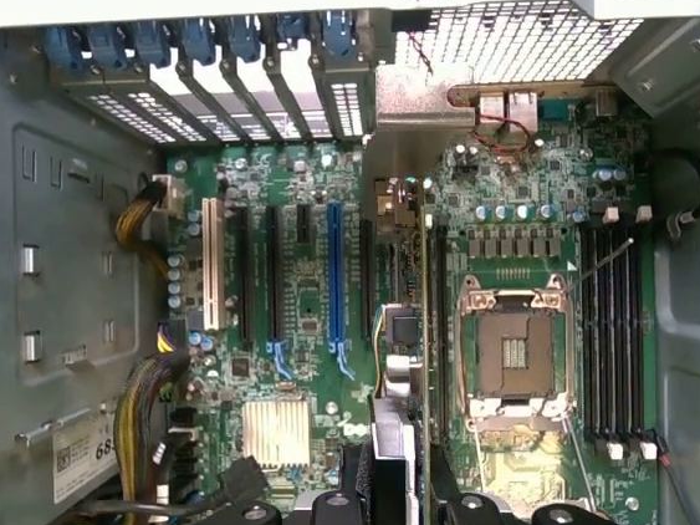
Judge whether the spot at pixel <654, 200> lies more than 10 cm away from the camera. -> Yes
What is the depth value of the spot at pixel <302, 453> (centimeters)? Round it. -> The spot at pixel <302, 453> sits about 32 cm away.
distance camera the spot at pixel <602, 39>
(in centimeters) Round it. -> 24 cm, roughly.
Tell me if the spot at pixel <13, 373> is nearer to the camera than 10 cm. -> No
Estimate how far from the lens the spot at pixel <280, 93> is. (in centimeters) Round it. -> Its depth is about 25 cm.
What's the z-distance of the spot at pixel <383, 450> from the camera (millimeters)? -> Maybe 119 mm.
